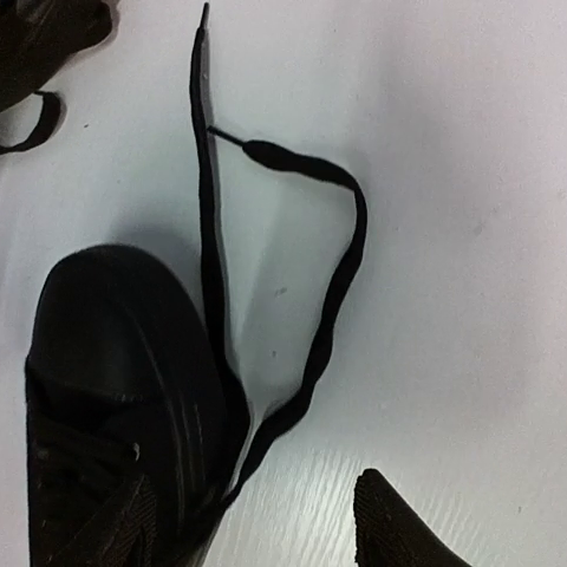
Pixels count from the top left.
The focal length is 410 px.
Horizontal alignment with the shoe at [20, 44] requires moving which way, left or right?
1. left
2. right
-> 1. left
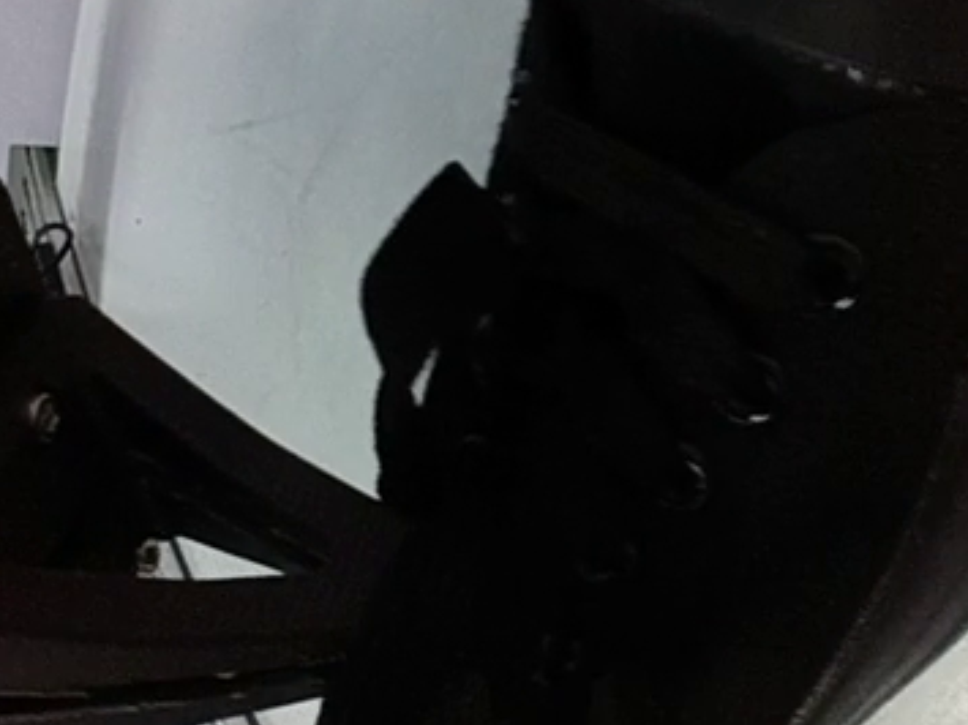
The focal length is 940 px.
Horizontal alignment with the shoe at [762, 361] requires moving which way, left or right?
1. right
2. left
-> 1. right
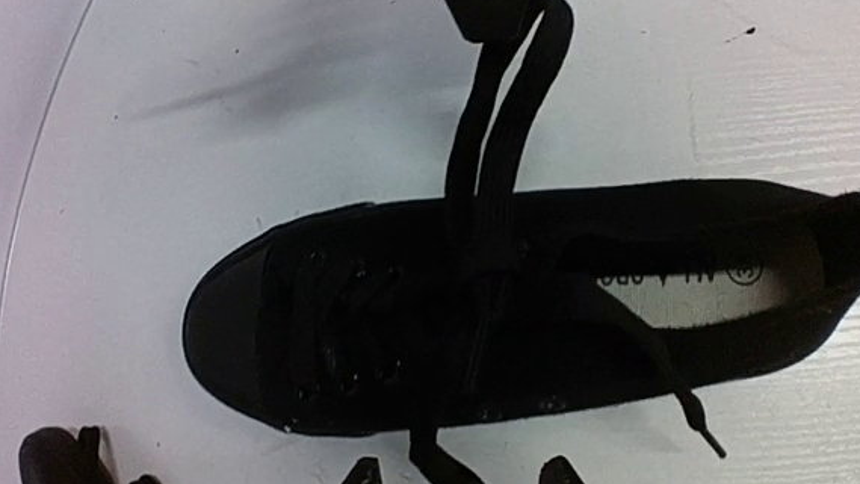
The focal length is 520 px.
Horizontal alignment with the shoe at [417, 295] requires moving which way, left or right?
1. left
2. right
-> 1. left
